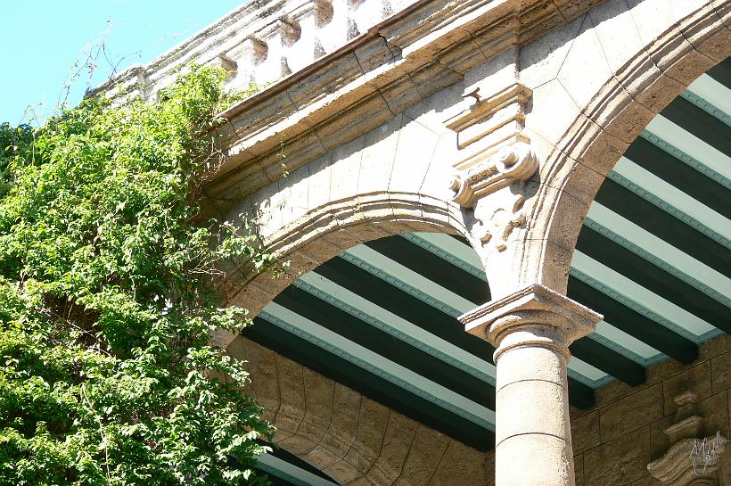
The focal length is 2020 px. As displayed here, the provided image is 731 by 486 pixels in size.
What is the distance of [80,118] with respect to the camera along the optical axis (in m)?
13.9

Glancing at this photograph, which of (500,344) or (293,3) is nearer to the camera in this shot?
(500,344)

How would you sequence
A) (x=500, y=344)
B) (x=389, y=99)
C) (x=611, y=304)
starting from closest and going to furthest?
(x=500, y=344), (x=389, y=99), (x=611, y=304)

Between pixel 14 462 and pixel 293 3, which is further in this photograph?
pixel 293 3

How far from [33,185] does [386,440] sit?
4.17m

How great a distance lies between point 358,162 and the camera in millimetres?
12340

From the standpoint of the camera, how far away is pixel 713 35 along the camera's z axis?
33.0 ft

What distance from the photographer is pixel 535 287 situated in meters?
10.1

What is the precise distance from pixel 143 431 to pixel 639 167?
12.6ft

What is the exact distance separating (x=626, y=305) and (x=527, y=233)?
14.5ft

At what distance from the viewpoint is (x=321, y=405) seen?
15.7m

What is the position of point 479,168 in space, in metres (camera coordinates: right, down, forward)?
(0.62, -0.41, 10.95)

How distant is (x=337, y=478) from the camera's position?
15.9 metres

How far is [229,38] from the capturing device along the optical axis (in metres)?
14.3

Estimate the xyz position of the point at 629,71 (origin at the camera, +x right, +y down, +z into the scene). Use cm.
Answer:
(137, -89, 1047)

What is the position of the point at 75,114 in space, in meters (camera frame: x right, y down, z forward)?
(-2.01, -0.89, 13.95)

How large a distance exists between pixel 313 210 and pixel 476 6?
1.87m

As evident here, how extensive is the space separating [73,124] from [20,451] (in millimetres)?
2946

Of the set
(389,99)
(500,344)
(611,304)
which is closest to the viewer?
(500,344)

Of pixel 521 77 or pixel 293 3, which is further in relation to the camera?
pixel 293 3

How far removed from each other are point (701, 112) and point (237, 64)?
330 centimetres

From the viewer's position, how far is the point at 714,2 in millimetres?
10032

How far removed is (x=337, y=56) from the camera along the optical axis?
40.4 ft
